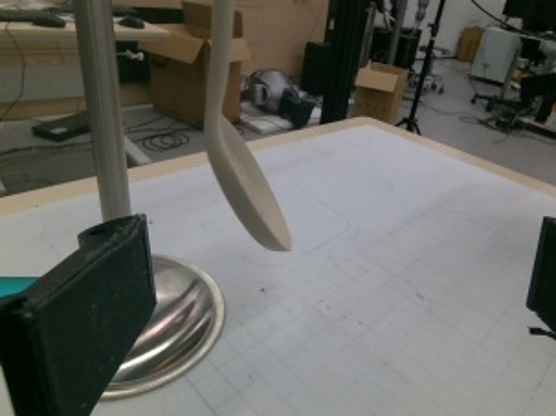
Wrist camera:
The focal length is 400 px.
Is the camera more than 20 cm away from the spot at [329, 347]?
Yes.
What's nearer the camera in this picture, the spot at [228, 339] or the spot at [378, 284]?
Pretty sure it's the spot at [228, 339].
Which sits further from the lens, the spot at [419, 33] or the spot at [380, 323]?
The spot at [419, 33] lies farther out.
Estimate the camera's range to the spot at [266, 125]. [centimeters]
Estimated at 254.6 cm.
Report the depth value at the spot at [37, 134]. [centimeters]
Approximately 212.6 cm.
Quick check: how far is the spot at [329, 347] from the spot at [380, 323] (centimeters)?
About 5.6 cm, straight-line.
